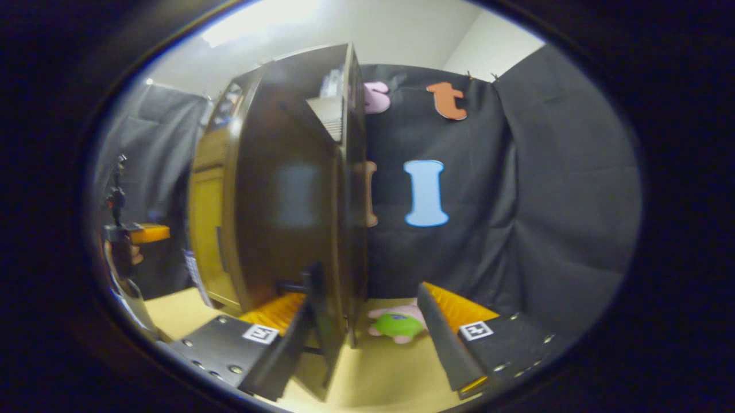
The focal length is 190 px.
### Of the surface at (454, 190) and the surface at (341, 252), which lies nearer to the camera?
The surface at (341, 252).

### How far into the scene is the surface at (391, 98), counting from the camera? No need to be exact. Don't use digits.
Six hundred seventy-four millimetres.

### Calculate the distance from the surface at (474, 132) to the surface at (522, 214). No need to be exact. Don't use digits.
Four hundred thirty-three millimetres.

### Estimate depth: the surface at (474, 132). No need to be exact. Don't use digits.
Six hundred twelve millimetres.

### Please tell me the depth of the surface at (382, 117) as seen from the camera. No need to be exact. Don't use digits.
Six hundred seventy-six millimetres.

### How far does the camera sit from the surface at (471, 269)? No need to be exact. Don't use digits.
Six hundred twenty-five millimetres.

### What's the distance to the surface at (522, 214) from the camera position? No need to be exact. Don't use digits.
Five hundred thirty-eight millimetres.

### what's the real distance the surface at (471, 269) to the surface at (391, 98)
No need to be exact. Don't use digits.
Nine hundred three millimetres.

